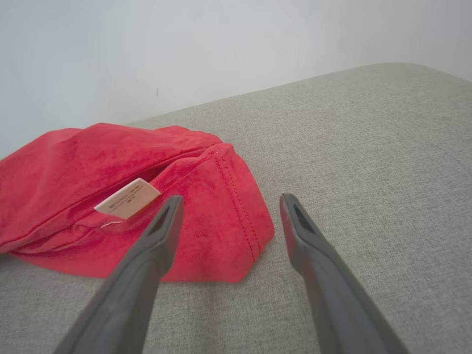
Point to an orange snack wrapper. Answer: not in this picture
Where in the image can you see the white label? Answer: (127, 199)
